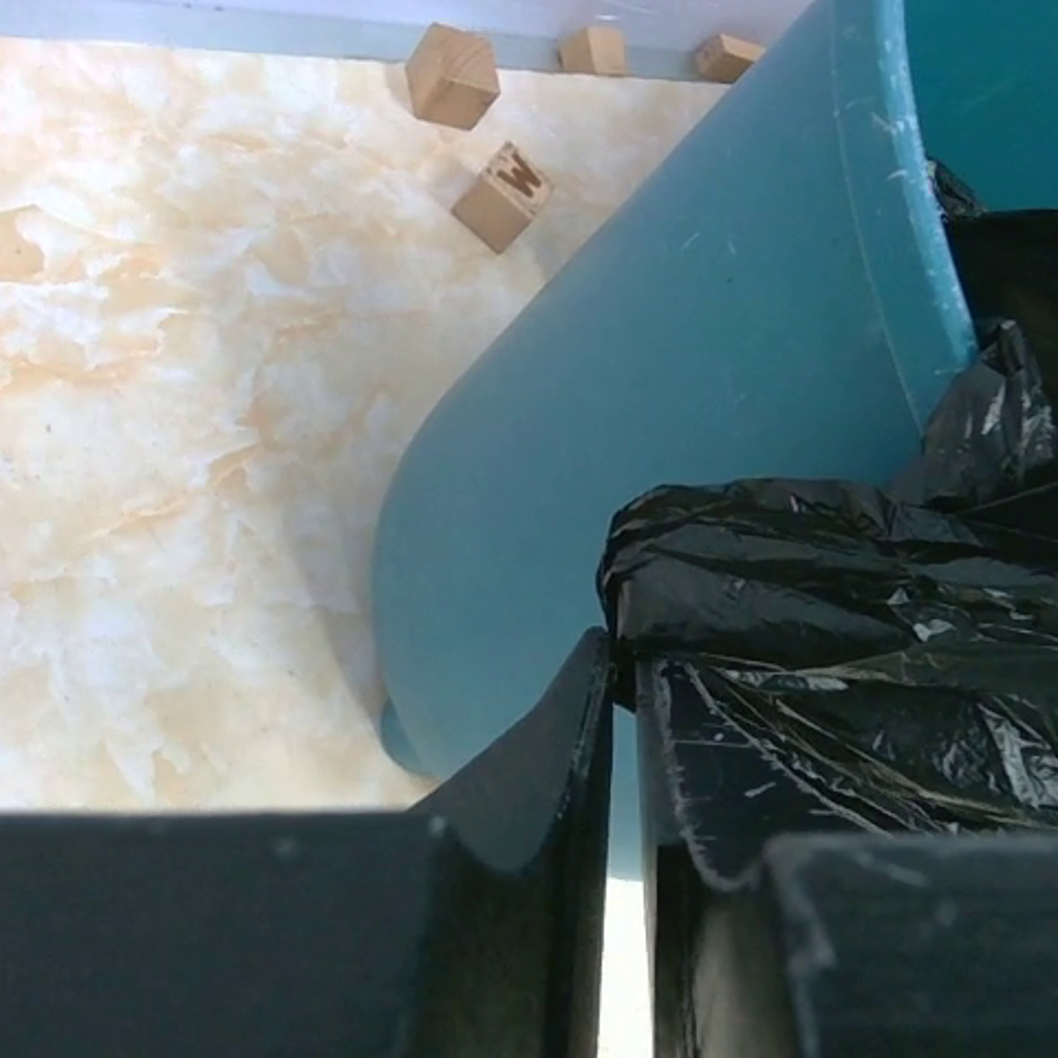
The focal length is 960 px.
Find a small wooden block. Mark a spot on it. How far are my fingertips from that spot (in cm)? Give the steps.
Where the fingertips would meet: at (626, 653), depth ~ 14.9 cm
Small wooden block: at (450, 71), depth ~ 42.1 cm
Ahead = object depth - fingertip depth = 42.1 - 14.9 = 27.2 cm
Right of the fingertips ~ -7.8 cm
Down from the fingertips ~ -22.2 cm
Straight-line distance = sqrt(ahead**2 + right**2 + down**2) = sqrt(27.2**2 + (-7.8)**2 + (-22.2)**2) = 36.0 cm
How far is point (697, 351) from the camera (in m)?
0.172
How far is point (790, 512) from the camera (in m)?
0.134
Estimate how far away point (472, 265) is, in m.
0.432
